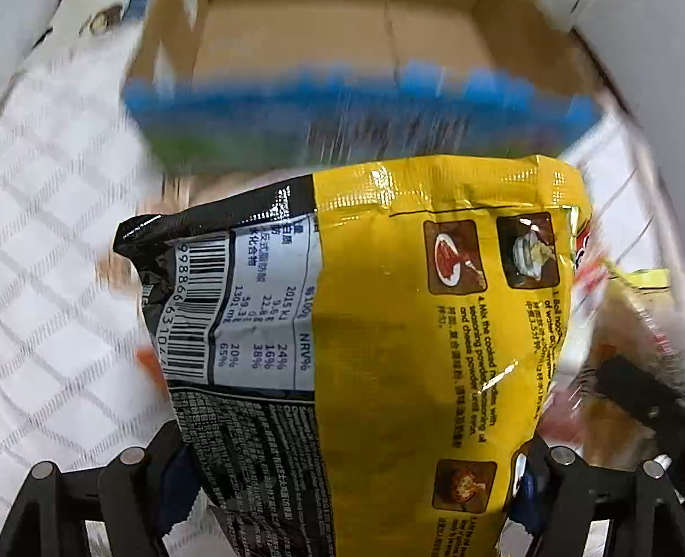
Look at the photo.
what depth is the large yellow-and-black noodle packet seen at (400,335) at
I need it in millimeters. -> 63 mm
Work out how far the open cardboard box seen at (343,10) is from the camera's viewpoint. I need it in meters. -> 0.285 m
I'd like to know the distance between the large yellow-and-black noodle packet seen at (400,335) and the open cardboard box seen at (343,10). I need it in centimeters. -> 36.5 cm
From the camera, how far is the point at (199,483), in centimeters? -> 7.5 cm
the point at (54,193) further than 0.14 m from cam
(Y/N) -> Y
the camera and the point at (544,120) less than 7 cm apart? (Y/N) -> N
